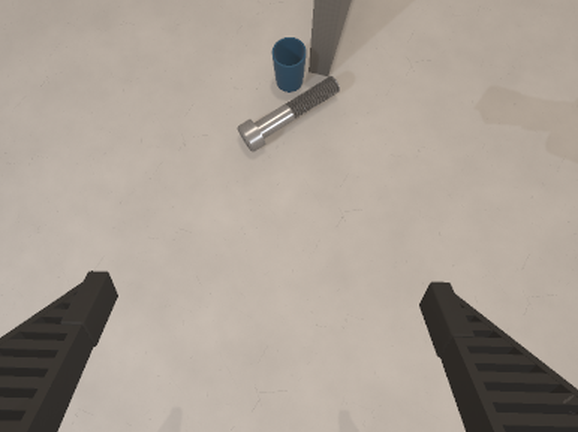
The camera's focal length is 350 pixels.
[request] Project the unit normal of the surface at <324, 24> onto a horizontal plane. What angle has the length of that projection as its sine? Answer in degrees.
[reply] 90
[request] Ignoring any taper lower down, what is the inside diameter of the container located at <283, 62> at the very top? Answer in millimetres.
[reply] 30
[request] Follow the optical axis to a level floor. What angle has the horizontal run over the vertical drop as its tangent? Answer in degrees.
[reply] 9
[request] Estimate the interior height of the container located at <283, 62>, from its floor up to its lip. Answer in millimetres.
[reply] 47
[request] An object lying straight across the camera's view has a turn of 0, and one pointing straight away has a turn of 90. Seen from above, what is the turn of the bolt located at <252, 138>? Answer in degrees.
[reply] 33
